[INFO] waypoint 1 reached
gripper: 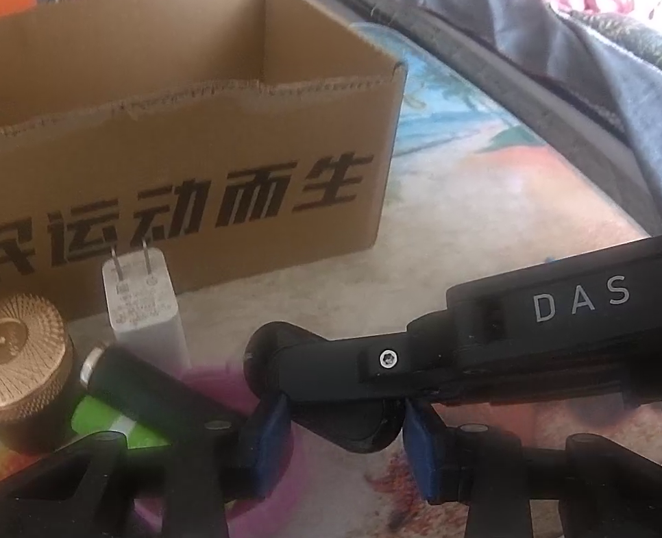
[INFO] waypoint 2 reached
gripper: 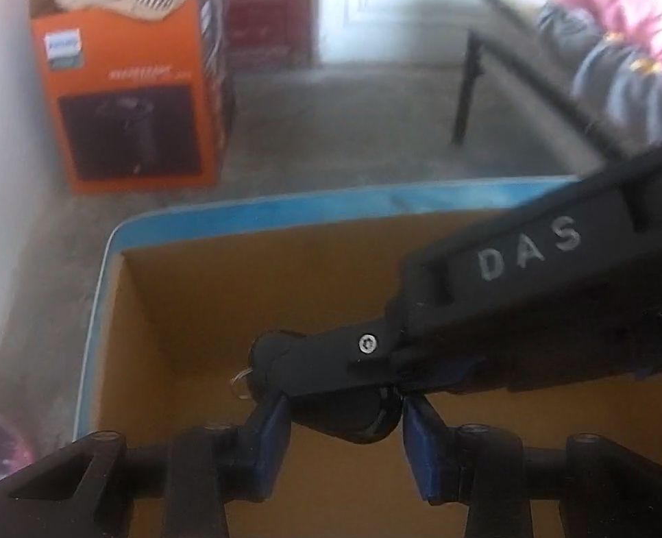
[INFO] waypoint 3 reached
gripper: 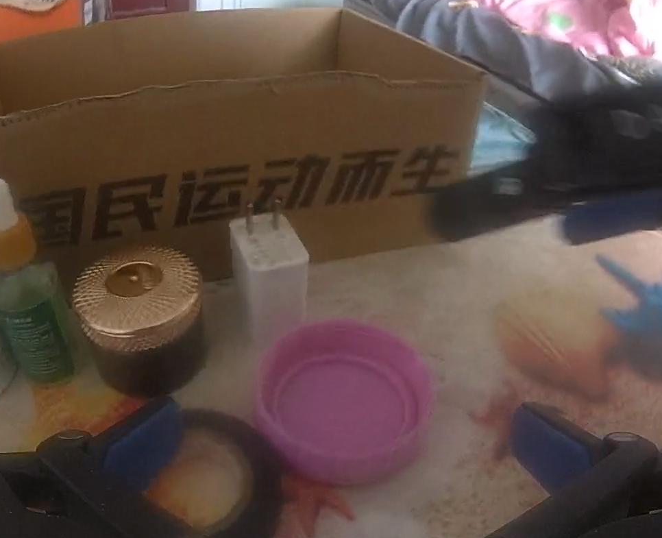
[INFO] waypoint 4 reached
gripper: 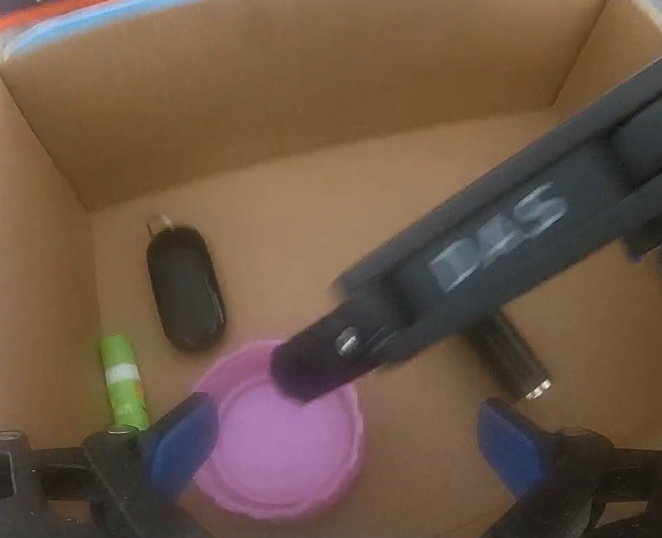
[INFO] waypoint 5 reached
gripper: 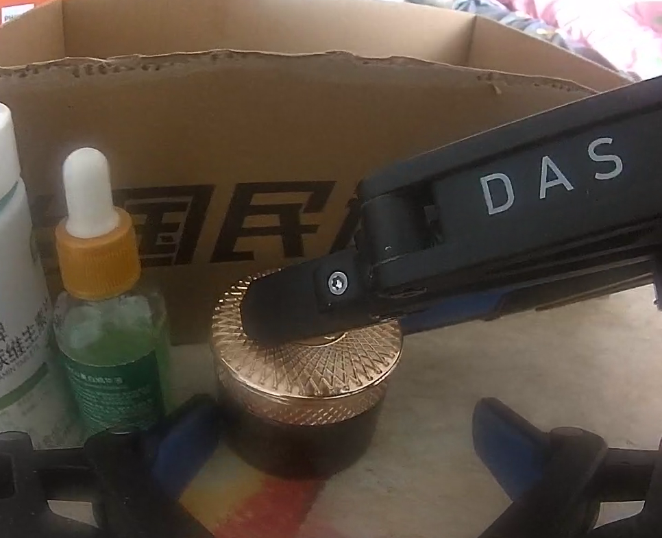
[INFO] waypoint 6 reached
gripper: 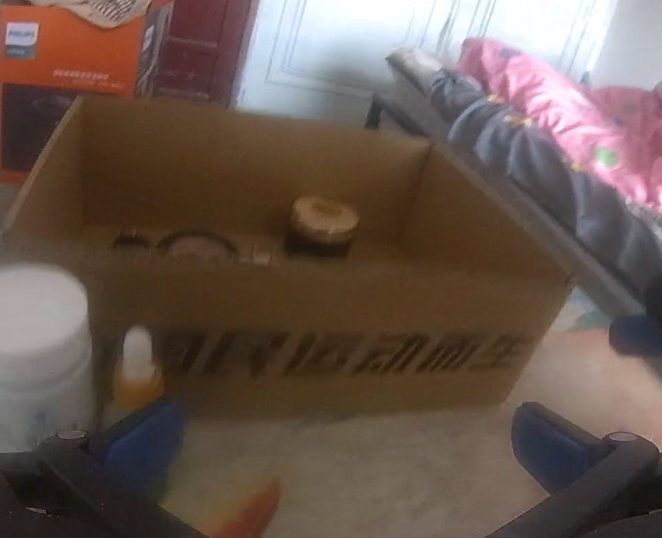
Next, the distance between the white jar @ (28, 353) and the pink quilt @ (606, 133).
978 millimetres

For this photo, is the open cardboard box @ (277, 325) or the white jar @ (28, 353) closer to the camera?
The white jar

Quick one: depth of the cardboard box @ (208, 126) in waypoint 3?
212 millimetres

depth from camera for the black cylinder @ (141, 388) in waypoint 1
161 millimetres

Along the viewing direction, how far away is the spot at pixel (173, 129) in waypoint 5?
136 millimetres

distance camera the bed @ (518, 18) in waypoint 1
533 millimetres

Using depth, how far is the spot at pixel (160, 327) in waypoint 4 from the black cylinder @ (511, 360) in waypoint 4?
154 millimetres

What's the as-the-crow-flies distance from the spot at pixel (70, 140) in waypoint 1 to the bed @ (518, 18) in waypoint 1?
545 millimetres

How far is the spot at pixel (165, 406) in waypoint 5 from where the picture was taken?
135 millimetres

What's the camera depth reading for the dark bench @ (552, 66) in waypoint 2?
811 millimetres

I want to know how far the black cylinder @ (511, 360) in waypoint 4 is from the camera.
210 millimetres

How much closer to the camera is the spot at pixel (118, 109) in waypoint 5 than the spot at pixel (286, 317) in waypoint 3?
101 millimetres

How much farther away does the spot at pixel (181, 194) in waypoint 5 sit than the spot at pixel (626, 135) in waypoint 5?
90 millimetres

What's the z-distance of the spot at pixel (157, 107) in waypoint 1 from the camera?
176 millimetres

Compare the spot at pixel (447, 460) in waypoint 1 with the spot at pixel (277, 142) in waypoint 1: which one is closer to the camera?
The spot at pixel (447, 460) in waypoint 1

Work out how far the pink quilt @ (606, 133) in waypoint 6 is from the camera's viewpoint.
849 millimetres

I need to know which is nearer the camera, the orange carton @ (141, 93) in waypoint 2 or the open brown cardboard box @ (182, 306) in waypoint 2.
The open brown cardboard box

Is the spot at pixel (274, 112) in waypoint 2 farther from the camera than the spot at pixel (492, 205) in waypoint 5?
Yes

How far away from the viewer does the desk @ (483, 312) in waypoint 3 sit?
264 millimetres

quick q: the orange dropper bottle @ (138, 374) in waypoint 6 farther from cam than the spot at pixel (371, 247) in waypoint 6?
No

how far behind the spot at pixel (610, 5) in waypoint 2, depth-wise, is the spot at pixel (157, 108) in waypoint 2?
368 millimetres

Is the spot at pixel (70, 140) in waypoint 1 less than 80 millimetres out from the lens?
No

